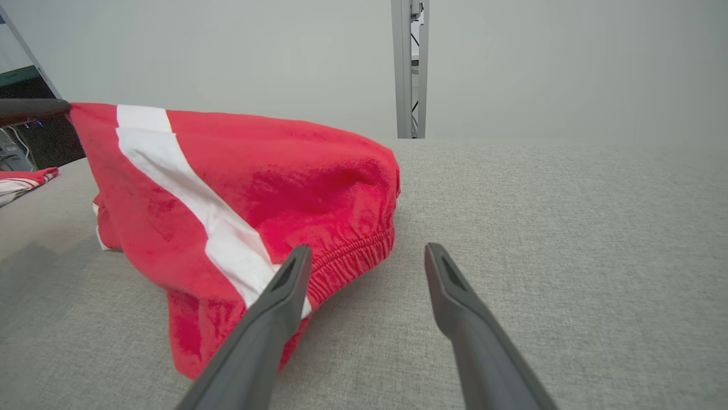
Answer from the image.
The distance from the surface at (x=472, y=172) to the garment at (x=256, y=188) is 0.21 m.
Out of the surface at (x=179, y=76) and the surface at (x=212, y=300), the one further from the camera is the surface at (x=179, y=76).
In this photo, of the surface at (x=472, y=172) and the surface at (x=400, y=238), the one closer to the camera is the surface at (x=400, y=238).
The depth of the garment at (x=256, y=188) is 0.16 m.
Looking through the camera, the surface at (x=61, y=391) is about 0.15 m away.
